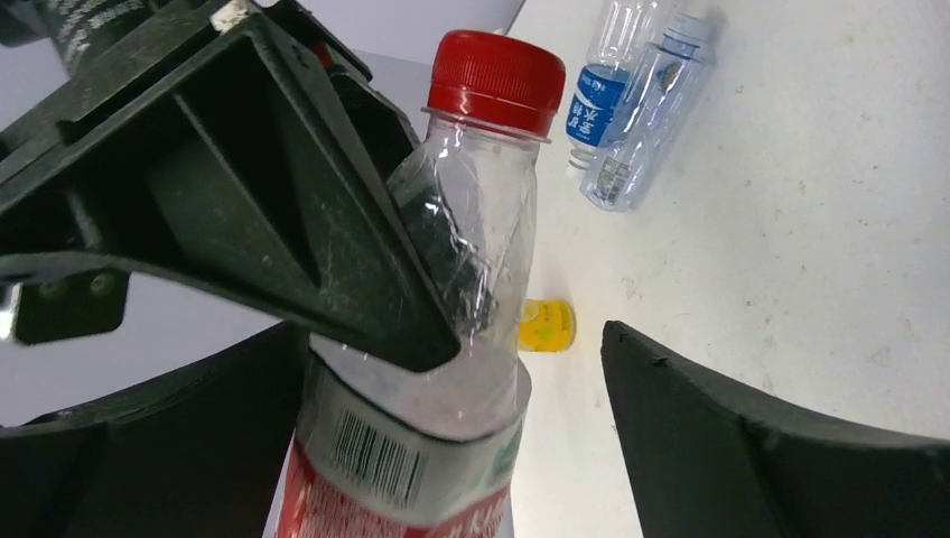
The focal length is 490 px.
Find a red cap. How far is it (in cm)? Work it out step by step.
Pixel: (496, 75)
Edges: (434, 63), (560, 96)
Size in pixels = sqrt((560 - 434)^2 + (96 - 63)^2) = 130 px
Actual size: about 3.1 cm
Depth = focal length * actual size / size in pixels = 490 * 3.1 / 130 = 11.7 cm
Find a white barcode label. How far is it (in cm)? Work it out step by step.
Pixel: (384, 467)
Edges: (333, 436), (420, 488)
Size in pixels = sqrt((420 - 333)^2 + (488 - 436)^2) = 101 px
Actual size: about 2.4 cm
Depth = focal length * actual size / size in pixels = 490 * 2.4 / 101 = 11.6 cm
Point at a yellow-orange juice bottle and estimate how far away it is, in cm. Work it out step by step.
Pixel: (546, 330)
Edges: (547, 299), (547, 351)
Size in pixels = 351 - 299 = 52 px
Actual size: about 6.3 cm
Depth = focal length * actual size / size in pixels = 490 * 6.3 / 52 = 59.4 cm
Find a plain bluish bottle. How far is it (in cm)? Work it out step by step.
Pixel: (671, 72)
Edges: (621, 99), (677, 126)
Size in pixels = sqrt((677 - 621)^2 + (126 - 99)^2) = 62 px
Actual size: about 5.8 cm
Depth = focal length * actual size / size in pixels = 490 * 5.8 / 62 = 45.8 cm
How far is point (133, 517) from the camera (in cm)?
7.3
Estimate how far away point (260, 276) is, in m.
0.11
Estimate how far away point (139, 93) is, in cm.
10.6
